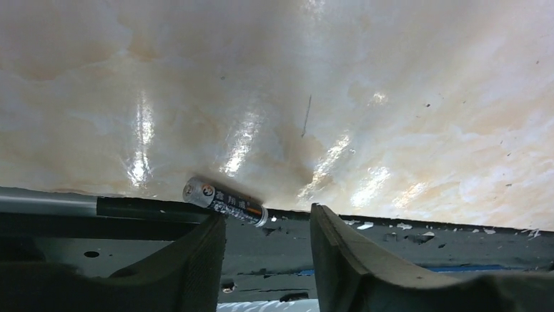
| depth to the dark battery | 130 millimetres. |
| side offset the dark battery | Left: 29 millimetres. |
